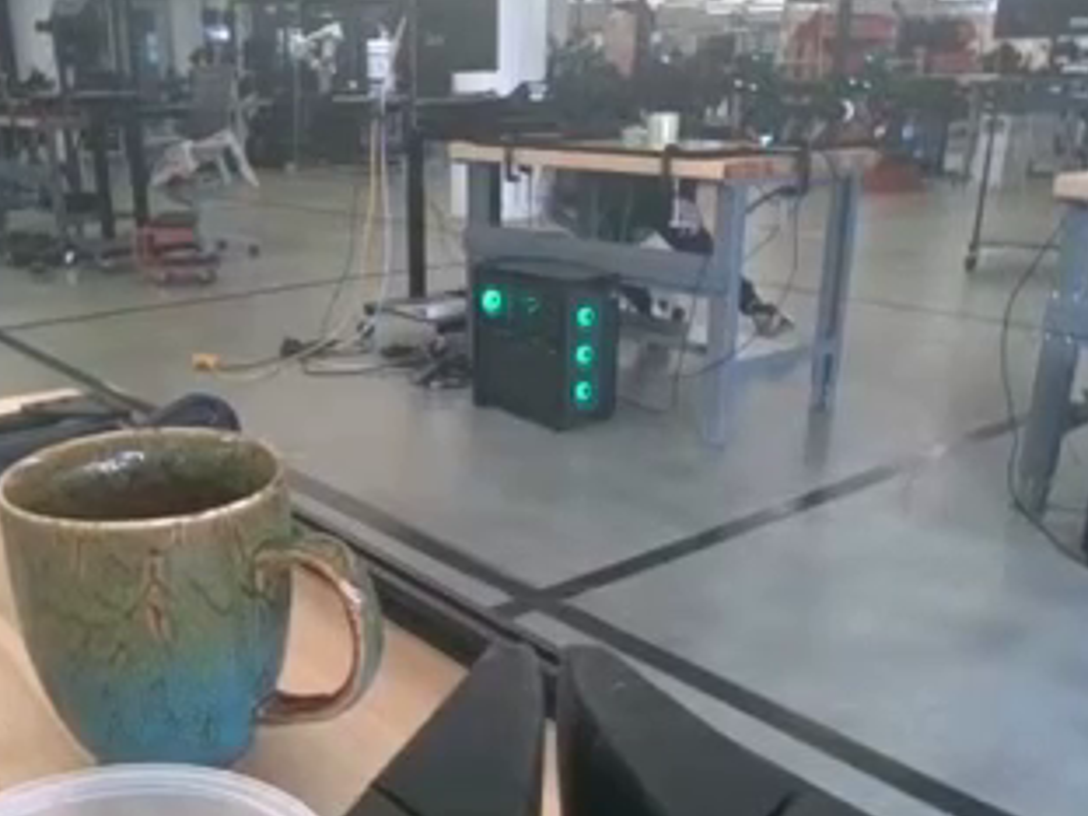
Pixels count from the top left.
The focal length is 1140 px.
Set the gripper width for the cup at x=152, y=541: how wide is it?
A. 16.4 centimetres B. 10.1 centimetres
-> B
